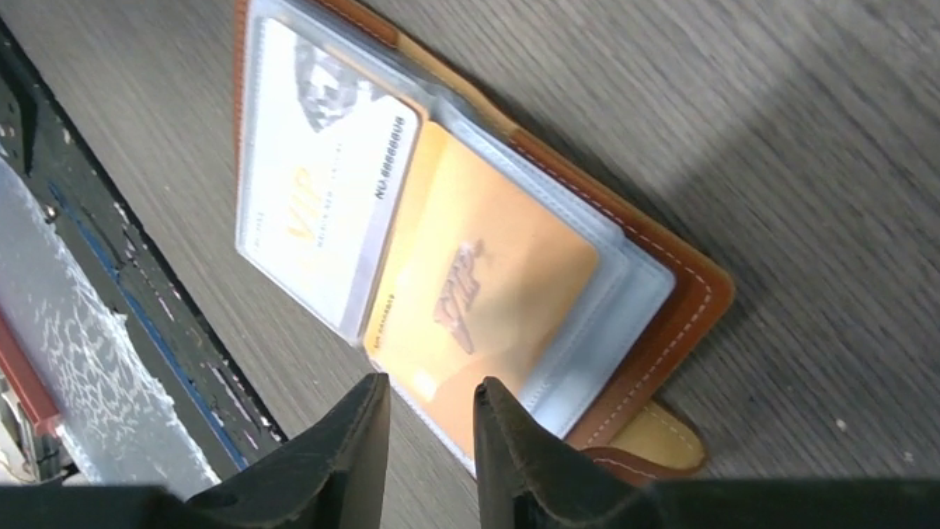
how far left-right is the card holder near (634,439) relative to the hand
A. 50 millimeters to the left
B. 50 millimeters to the right
B.
Depth of the card holder near (634,439) from the viewer?
A. 467 millimeters
B. 148 millimeters
C. 263 millimeters
B.
